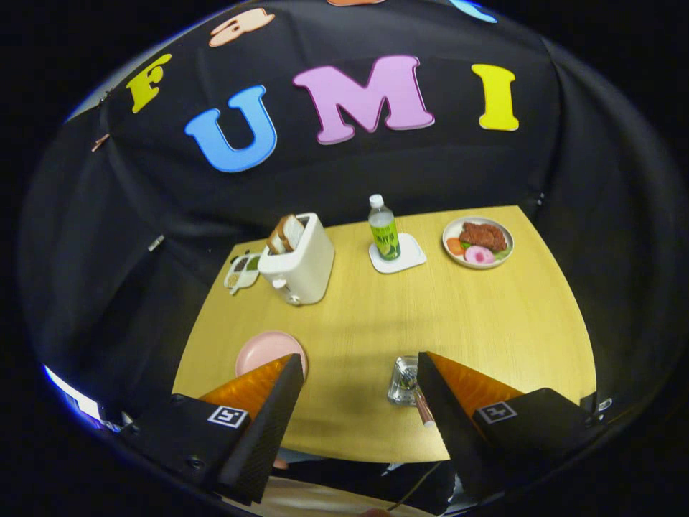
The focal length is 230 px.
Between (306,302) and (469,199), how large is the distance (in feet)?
2.265

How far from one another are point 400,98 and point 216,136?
598mm

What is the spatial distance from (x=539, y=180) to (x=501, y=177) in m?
0.191

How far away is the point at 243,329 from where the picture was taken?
2.008 feet

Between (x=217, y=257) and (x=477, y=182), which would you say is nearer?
(x=477, y=182)

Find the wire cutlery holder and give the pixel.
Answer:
[403,379]

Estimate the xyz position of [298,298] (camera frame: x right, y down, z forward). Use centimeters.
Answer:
(-11.7, 11.3, 57.4)

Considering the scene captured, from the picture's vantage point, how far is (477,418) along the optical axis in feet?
0.191

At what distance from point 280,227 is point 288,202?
0.310 m

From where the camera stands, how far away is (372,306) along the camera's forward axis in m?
0.542

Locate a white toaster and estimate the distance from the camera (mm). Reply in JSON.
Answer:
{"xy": [300, 262], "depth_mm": 513}

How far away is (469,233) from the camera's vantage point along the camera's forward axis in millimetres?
586

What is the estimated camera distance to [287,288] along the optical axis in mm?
549

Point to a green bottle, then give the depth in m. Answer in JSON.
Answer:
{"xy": [383, 230], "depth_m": 0.533}

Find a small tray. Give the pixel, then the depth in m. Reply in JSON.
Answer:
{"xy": [242, 271], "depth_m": 0.806}

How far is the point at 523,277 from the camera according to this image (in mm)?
447

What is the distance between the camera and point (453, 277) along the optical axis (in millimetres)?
526

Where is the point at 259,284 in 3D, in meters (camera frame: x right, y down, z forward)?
(-0.282, 0.096, 0.739)

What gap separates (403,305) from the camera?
0.518 meters

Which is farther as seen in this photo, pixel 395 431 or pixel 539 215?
pixel 539 215

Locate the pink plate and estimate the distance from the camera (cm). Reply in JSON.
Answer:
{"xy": [263, 350], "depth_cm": 52.4}

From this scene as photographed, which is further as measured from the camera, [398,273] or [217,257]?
[217,257]

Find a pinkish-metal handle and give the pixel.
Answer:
(425, 412)
